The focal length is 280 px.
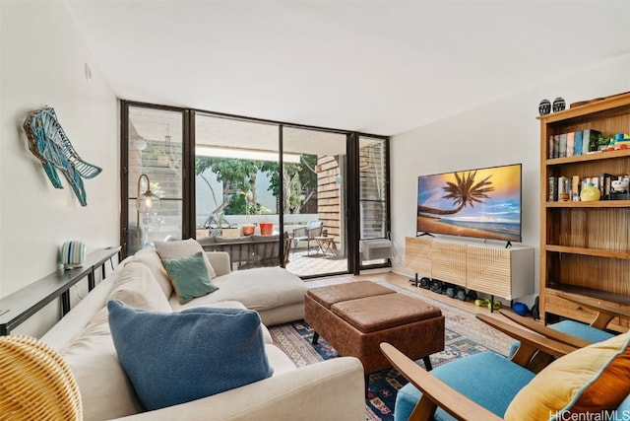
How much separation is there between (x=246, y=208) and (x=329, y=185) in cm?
176

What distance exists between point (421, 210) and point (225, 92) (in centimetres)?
313

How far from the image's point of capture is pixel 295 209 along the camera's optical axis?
5336 mm

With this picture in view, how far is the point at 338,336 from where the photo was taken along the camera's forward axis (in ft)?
6.23

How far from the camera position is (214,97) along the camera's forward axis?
3.23 m

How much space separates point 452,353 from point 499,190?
1957mm

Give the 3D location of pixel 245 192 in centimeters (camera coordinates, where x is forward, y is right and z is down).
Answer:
(459, -116, -30)

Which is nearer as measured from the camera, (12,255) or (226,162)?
(12,255)

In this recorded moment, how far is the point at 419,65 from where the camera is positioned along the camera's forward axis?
255cm

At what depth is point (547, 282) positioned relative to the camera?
8.82ft

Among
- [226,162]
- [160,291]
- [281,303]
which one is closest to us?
[160,291]

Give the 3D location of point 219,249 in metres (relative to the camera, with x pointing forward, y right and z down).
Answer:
(3.90, -1.36, 0.56)

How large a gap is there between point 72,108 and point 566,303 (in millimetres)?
4279

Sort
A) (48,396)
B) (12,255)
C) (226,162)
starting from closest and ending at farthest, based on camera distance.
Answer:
(48,396)
(12,255)
(226,162)

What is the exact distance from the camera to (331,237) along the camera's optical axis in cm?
563

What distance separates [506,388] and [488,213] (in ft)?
8.54

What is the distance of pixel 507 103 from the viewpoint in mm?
3266

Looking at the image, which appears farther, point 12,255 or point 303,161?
point 303,161

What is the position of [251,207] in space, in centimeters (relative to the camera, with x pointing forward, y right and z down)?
(460, -106, -5)

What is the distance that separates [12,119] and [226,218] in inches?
129

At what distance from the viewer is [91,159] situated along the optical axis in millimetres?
2281

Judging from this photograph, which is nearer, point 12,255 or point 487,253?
point 12,255

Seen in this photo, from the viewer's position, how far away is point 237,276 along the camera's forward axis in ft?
9.72
